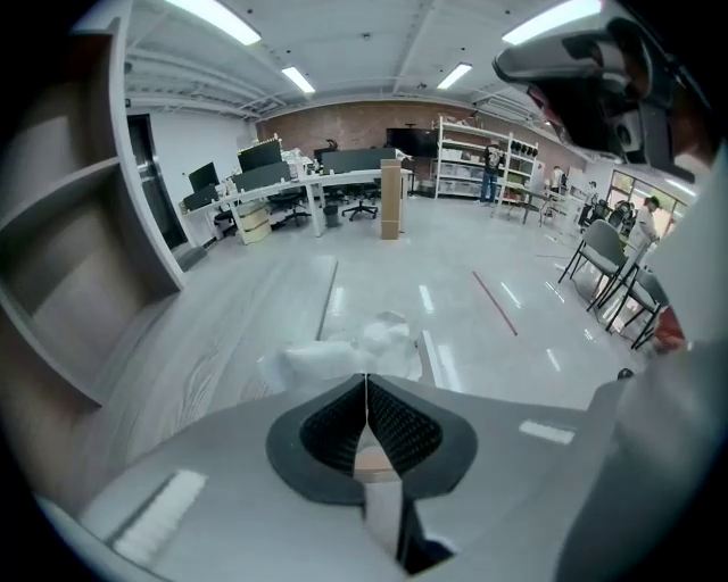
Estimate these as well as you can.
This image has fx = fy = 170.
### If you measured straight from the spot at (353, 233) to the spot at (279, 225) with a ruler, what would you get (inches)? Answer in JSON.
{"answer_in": 61.2}

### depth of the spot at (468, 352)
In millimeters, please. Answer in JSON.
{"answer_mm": 855}

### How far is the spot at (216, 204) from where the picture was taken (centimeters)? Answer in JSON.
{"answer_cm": 184.6}

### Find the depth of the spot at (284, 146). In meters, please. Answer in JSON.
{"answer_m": 3.573}

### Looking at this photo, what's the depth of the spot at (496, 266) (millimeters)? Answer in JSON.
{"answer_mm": 1488}

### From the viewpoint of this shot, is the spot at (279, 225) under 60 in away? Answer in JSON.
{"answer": false}

